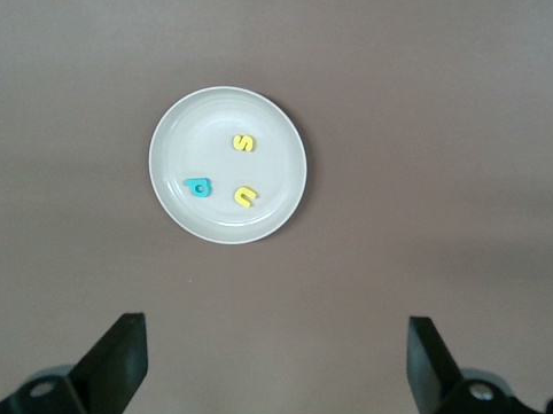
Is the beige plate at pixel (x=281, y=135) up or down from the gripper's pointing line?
Up.
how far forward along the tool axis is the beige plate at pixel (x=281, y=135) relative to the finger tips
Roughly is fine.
Approximately 15 in.
